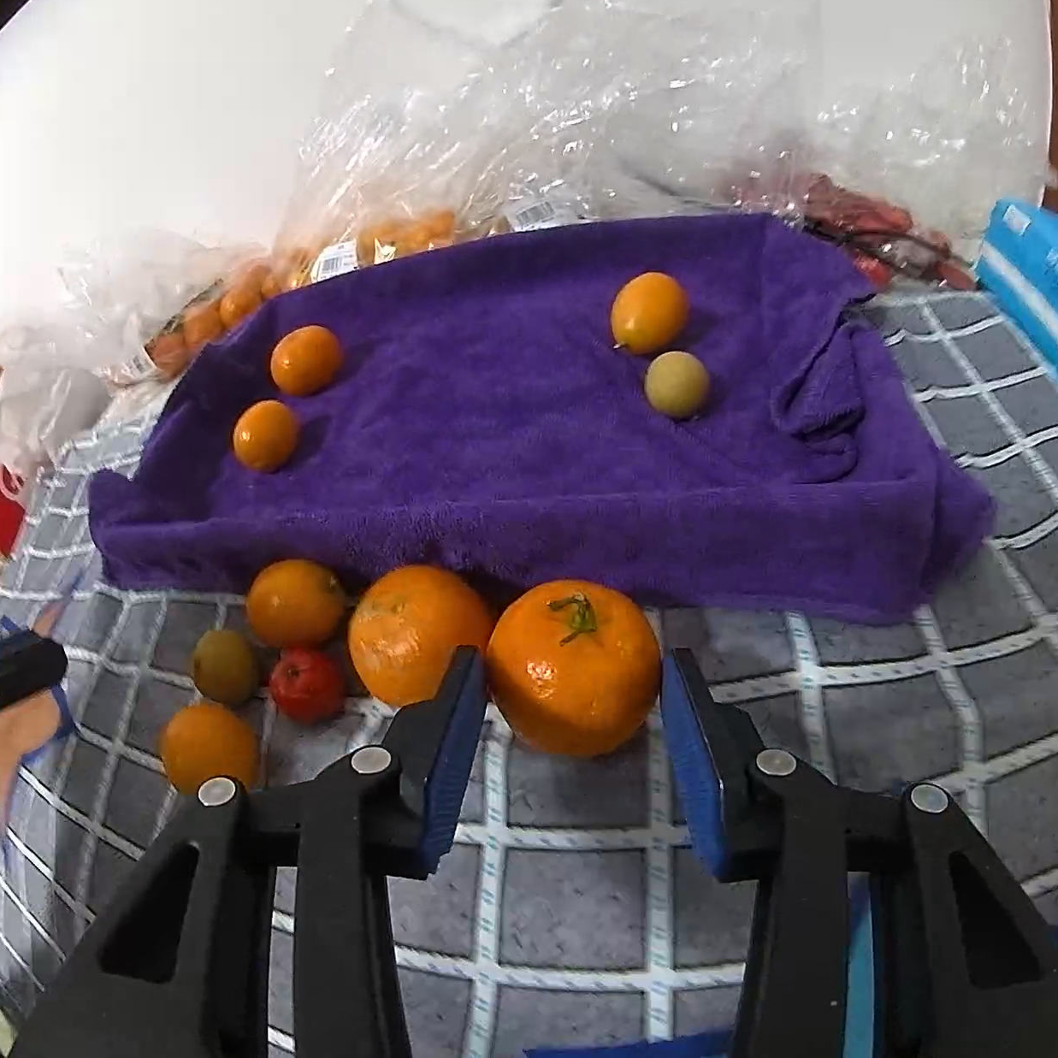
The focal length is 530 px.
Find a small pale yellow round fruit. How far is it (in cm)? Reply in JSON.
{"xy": [675, 380], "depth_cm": 18.4}
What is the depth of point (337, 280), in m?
0.28
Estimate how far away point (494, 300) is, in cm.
27.7
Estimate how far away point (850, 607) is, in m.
0.13
